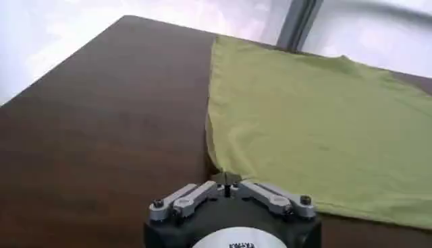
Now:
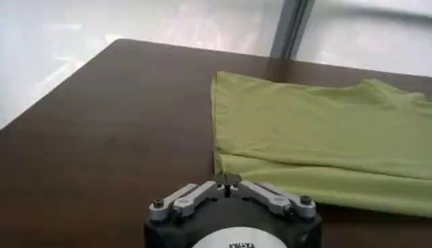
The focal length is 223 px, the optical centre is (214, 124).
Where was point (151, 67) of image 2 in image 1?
[159, 47]
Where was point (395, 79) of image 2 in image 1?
[396, 78]
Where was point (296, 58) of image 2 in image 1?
[300, 50]
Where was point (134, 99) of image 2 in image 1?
[143, 77]
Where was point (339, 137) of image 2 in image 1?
[340, 129]
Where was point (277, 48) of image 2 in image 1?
[284, 39]
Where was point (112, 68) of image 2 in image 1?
[120, 45]
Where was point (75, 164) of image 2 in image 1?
[88, 136]
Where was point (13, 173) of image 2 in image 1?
[29, 139]
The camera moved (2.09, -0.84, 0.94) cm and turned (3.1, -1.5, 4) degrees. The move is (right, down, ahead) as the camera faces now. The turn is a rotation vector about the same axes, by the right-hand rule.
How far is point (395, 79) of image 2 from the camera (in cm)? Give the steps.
Match in image 1: (396, 78)
Lens distortion: small
Corrected for the turn = (396, 78) rotated by (-3.1, 1.5, -4) degrees = (400, 77)
Disparity in x = 400 − 395 = 5 px, too small to triangulate
Estimated depth ≈ 60.7 cm
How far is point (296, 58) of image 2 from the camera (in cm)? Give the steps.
Match in image 1: (300, 50)
Lens distortion: small
Corrected for the turn = (300, 50) rotated by (-3.1, 1.5, -4) degrees = (300, 57)
Disparity in x = 300 − 296 = 4 px, too small to triangulate
Estimated depth ≈ 85.8 cm
